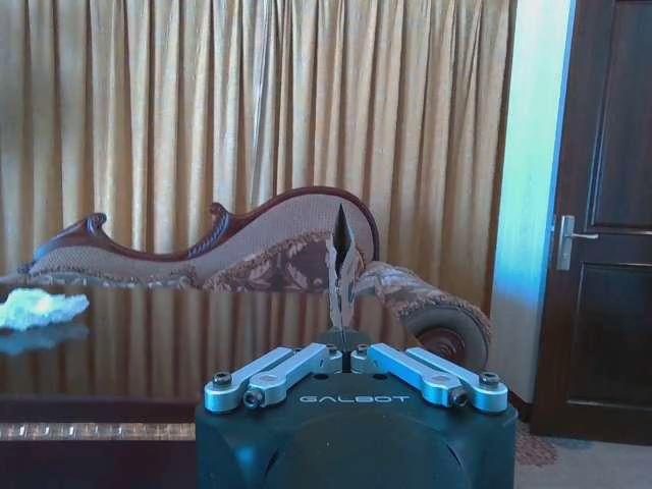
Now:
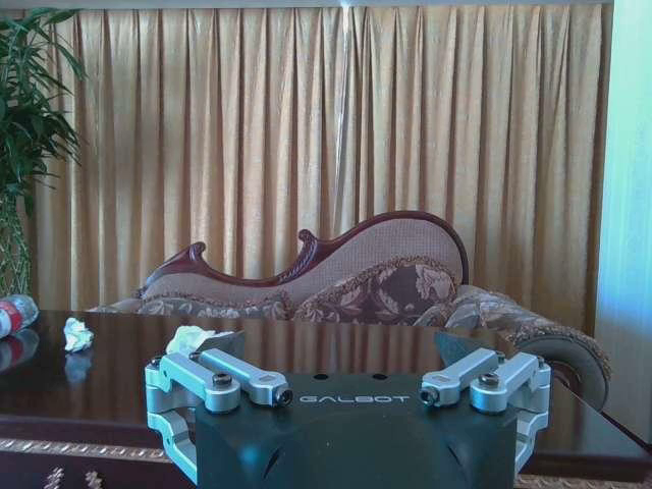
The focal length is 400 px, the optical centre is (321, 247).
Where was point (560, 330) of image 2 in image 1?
[449, 300]
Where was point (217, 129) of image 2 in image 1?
[124, 92]
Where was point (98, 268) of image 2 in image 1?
out of view
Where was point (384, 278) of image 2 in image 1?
[294, 253]
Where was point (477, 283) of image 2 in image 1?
[388, 260]
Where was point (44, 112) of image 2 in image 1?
out of view
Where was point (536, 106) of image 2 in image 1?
[449, 91]
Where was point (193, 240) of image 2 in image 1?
[95, 212]
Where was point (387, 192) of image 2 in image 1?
[306, 168]
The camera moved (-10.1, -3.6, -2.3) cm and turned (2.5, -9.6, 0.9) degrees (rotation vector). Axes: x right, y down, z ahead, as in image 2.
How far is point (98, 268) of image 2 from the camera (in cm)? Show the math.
Match in image 1: out of view, so can't triangulate
Depth by eye ~ 265.3 cm
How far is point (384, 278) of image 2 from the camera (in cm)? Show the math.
Match in image 1: (294, 253)
Lens distortion: small
Without the rotation = (294, 253) rotated by (-2.5, 9.6, -0.9) degrees = (361, 270)
Disparity in x = 361 - 384 = -23 px
Pixels from centre = 361 - 321 = 40 px
Depth = (focal length * move right - pixels from centre * move ahead) / disparity = (400 * (-10.1) - 40 * (-2.3)) / (-23) = (-4040 - (-92)) / (-23) = -3948 / (-23) = 171.7 cm
